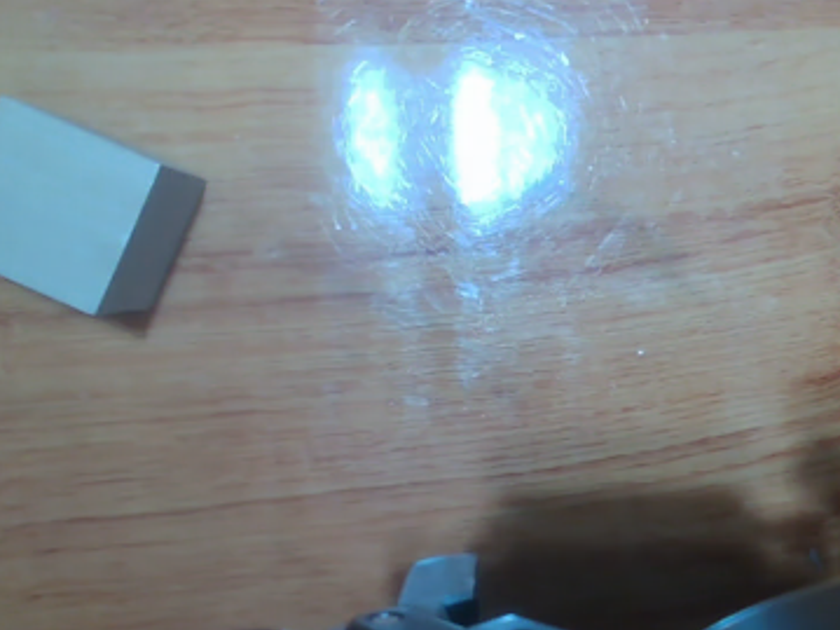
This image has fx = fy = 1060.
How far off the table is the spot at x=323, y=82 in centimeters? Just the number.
0.0
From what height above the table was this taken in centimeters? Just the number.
42.5
